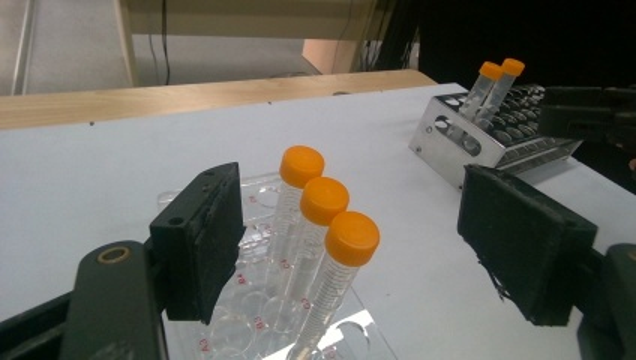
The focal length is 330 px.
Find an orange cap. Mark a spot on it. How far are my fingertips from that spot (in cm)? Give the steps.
Where the fingertips would meet: pixel (346, 185), depth ≈ 11.2 cm
Orange cap: pixel (351, 237), depth ≈ 12.6 cm
Forward = object depth − fingertip depth = 12.6 − 11.2 = 1.4 cm
Right of the fingertips ≈ 0.3 cm
Down from the fingertips ≈ 2.0 cm
Distance = √(forward² + right² + down²) = √(1.4² + 0.3² + 2.0²) = 2.5 cm
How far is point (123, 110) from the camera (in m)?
0.386
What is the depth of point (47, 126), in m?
0.309
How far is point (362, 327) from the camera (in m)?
0.155
